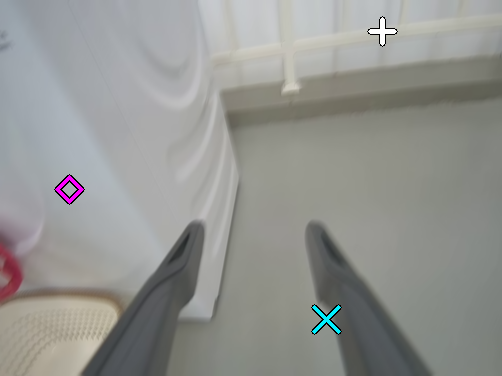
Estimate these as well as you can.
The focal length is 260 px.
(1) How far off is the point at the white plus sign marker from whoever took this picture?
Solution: About 98.6 centimetres from the camera.
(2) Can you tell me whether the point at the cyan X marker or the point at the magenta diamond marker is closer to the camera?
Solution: It's the point at the magenta diamond marker.
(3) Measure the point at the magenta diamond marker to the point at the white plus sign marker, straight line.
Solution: Roughly 114.8 centimetres in a straight line.
